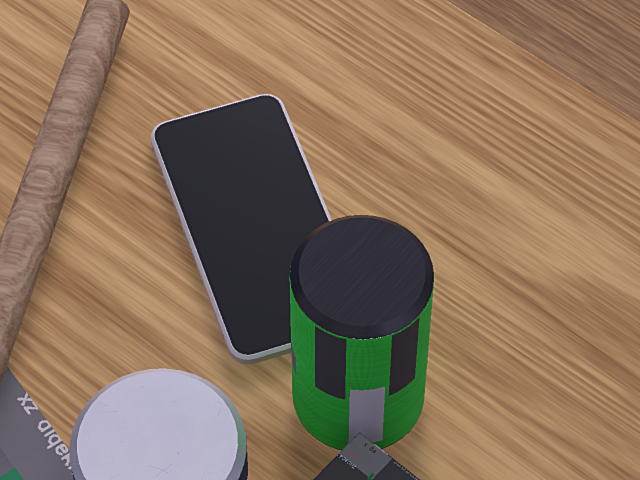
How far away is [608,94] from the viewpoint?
7.781ft

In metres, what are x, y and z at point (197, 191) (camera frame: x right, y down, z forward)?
(-0.064, -0.026, 1.184)

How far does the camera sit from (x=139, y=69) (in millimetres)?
1236

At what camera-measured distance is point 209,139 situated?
1202 millimetres

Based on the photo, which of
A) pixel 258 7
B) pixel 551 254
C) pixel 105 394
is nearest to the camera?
pixel 105 394

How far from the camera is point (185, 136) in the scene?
1.20 meters

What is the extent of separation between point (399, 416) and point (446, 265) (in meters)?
0.11

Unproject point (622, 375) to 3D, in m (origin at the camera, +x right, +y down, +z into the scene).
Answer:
(0.153, 0.068, 1.135)

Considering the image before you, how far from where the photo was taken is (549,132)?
3.983ft

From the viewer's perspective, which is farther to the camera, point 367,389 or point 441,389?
point 441,389

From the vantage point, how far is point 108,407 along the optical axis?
1.08 m

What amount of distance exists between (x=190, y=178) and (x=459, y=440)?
204 mm

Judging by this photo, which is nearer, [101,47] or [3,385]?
[3,385]

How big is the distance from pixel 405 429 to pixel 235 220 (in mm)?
151

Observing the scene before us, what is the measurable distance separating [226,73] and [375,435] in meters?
0.25

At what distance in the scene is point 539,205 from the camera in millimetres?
1189

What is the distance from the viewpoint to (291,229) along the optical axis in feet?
3.84
